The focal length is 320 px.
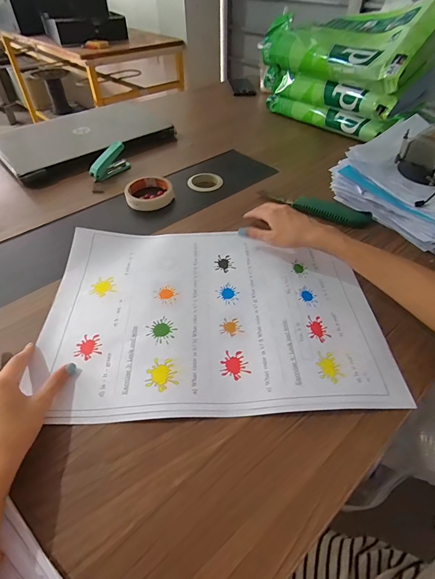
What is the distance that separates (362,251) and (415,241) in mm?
169

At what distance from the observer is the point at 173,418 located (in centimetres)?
32.5

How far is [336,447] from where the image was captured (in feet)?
1.016

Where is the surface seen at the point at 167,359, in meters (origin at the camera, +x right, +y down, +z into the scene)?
(-0.057, 0.081, 0.369)

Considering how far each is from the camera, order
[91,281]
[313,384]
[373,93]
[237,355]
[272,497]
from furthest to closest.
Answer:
[373,93] → [91,281] → [237,355] → [313,384] → [272,497]

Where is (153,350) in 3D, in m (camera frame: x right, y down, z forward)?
(-0.075, 0.072, 0.377)

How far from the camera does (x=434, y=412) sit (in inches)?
20.19

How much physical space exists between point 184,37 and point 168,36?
0.438 ft

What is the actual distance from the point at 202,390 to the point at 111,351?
120mm

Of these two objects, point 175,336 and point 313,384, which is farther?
point 175,336

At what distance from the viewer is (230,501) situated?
289 millimetres

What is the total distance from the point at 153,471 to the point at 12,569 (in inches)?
4.62

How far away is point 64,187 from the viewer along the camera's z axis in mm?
646

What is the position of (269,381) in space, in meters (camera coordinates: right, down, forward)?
(0.057, 0.101, 0.352)

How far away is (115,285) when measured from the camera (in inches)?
17.89

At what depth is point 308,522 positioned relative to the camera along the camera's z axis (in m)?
0.282

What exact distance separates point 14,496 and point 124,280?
0.266 meters

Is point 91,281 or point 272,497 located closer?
point 272,497

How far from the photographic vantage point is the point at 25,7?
5.078 ft

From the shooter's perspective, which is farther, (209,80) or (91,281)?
(209,80)

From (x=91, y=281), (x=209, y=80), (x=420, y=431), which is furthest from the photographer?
(x=209, y=80)

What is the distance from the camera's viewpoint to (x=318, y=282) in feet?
1.479

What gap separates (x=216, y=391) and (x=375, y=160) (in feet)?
1.565
